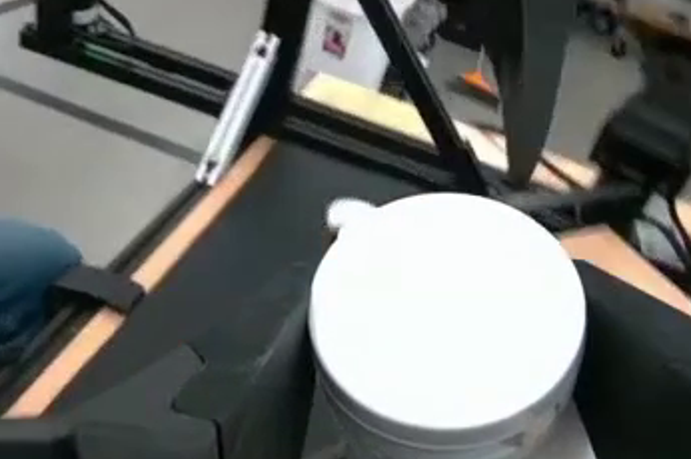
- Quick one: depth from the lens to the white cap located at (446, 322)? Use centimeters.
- 8.8 centimeters
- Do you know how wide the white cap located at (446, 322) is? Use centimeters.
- 3.7 centimeters
